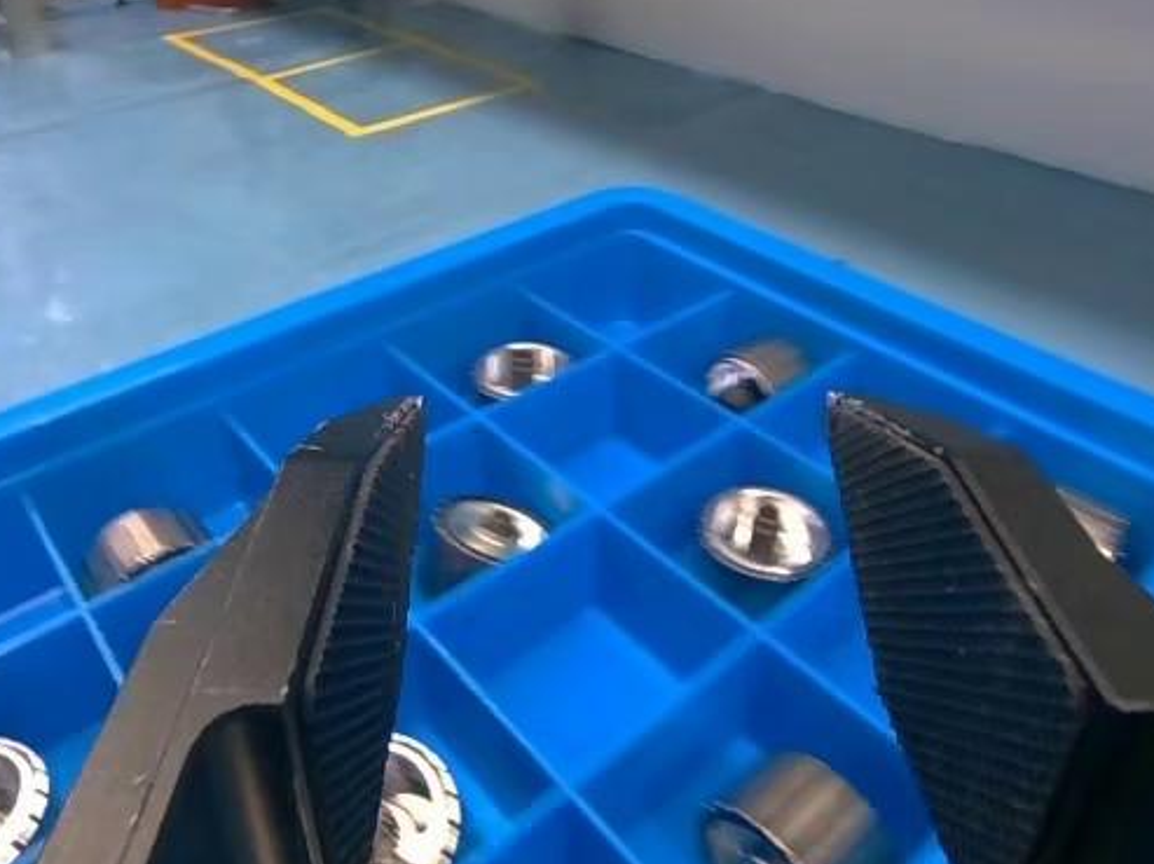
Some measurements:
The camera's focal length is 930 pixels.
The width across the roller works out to 0.03 metres.
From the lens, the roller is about 0.25 metres away.
